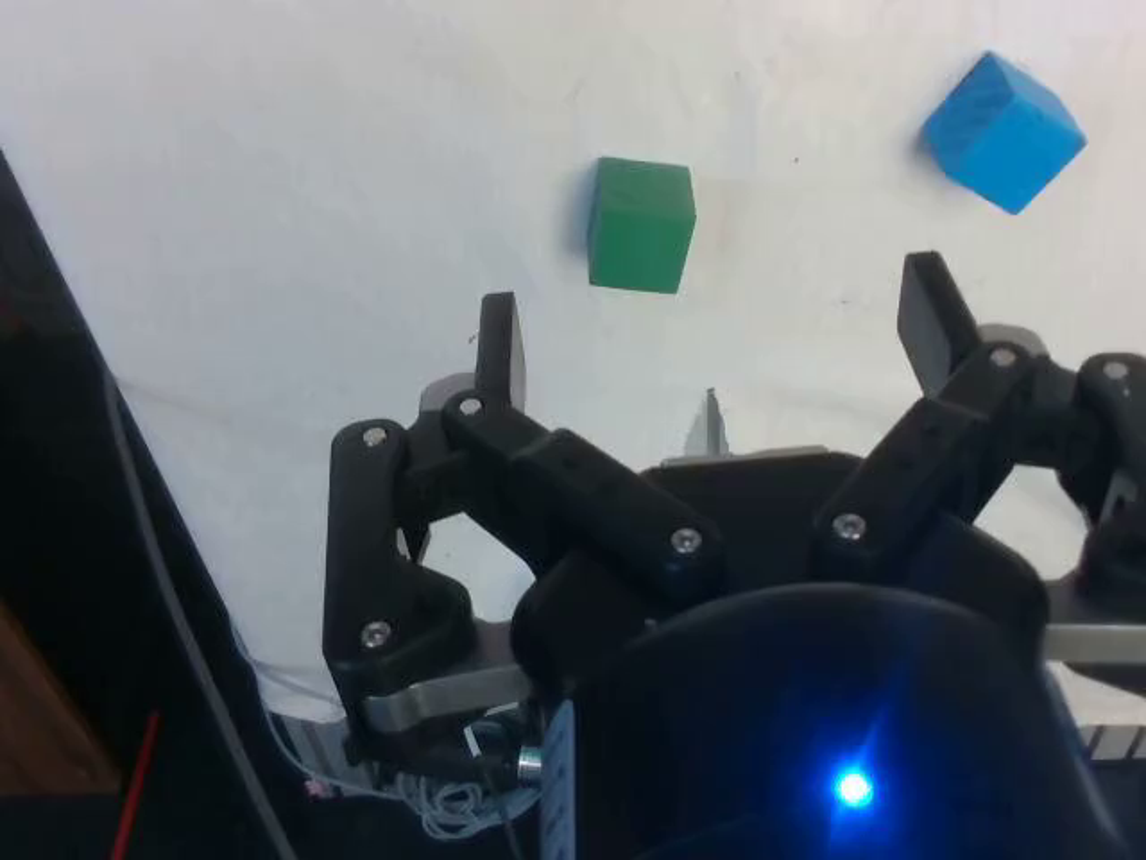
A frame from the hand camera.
Before I do anything, I need to know how wide the green cube at (643, 223) is. In cm, please.
5.2cm
how far away is the blue cube at (1005, 128) from the green cube at (643, 223)
In cm, please.
17.7cm
Measure the width of the blue cube at (1005, 128) from the image. In cm, please.
7.0cm
